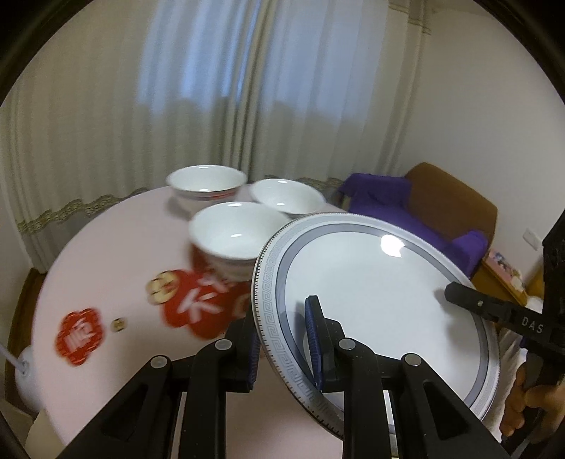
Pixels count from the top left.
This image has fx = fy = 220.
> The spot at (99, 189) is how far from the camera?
roughly 75.7 centimeters
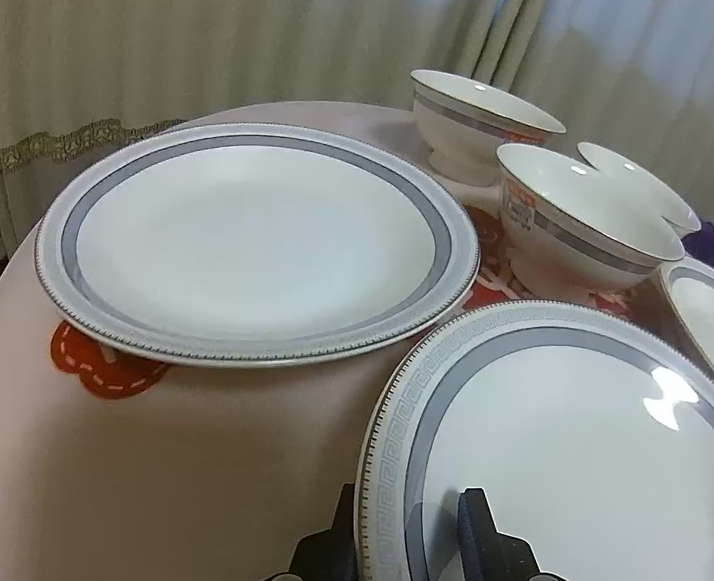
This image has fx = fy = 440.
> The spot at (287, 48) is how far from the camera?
roughly 90.8 centimeters
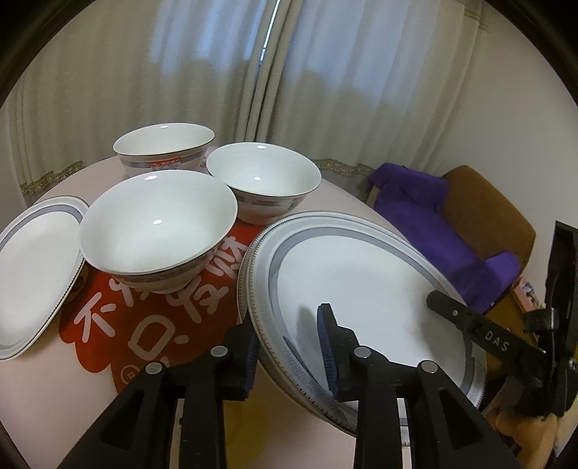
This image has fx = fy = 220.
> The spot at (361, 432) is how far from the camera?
roughly 4.2 centimeters
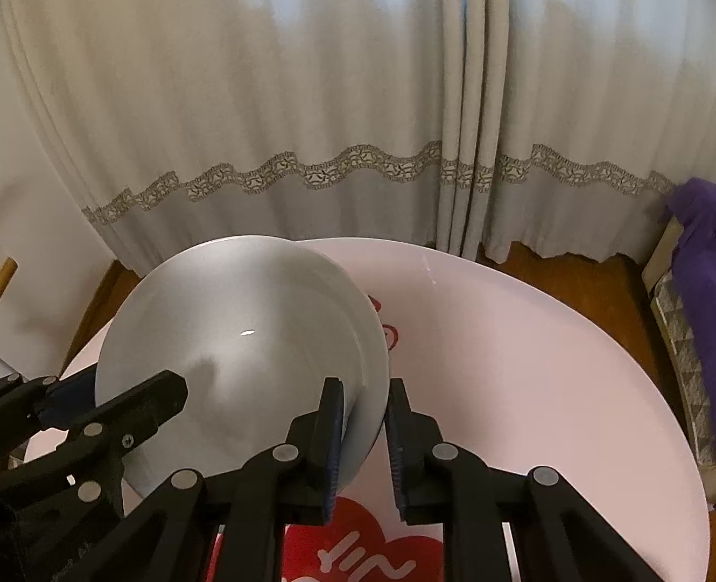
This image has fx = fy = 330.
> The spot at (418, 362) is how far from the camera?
roughly 19.9 centimeters
